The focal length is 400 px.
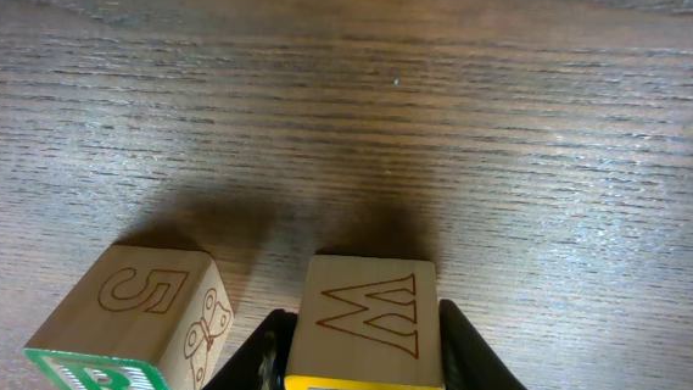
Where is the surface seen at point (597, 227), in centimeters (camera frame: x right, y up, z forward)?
(5.3, -0.7, 8.2)

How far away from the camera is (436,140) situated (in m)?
0.074

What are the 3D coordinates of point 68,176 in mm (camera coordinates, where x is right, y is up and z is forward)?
(-65, 4, 93)

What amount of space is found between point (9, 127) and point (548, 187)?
0.115 meters

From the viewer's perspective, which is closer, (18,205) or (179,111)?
(179,111)

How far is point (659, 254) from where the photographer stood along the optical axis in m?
0.084

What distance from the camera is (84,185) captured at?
0.310 ft

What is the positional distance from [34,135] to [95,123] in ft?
0.055

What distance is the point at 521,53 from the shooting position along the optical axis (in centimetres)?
6.3

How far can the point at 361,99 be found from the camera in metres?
0.071

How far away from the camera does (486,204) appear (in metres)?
0.082

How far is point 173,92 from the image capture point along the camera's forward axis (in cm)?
7.6

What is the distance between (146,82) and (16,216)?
6.4cm

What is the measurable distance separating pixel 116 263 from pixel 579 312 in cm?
11.8

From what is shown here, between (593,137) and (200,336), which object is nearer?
(593,137)

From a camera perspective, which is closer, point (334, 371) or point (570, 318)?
point (334, 371)

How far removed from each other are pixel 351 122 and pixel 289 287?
53mm

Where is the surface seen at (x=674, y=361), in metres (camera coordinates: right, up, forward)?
(0.089, -0.045, 0.106)

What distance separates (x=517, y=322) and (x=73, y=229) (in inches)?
4.74

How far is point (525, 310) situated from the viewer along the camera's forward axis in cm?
10.1

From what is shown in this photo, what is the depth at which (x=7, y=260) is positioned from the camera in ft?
0.388
